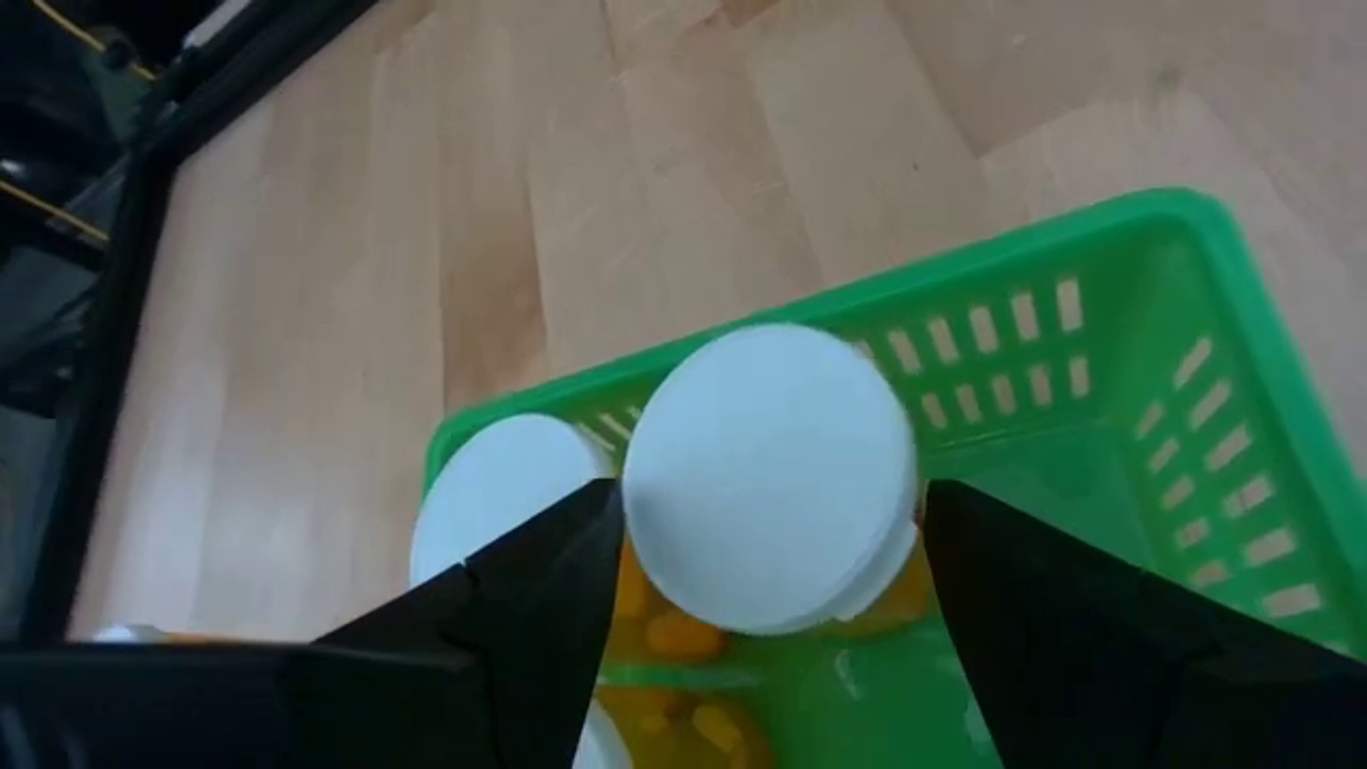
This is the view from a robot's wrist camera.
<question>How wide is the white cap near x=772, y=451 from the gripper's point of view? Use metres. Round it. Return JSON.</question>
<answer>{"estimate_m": 0.04}</answer>
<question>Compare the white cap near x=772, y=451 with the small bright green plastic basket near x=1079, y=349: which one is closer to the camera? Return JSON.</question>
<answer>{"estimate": "white cap"}</answer>
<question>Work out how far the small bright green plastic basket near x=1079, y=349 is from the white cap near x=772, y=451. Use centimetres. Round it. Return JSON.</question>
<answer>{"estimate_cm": 7}</answer>
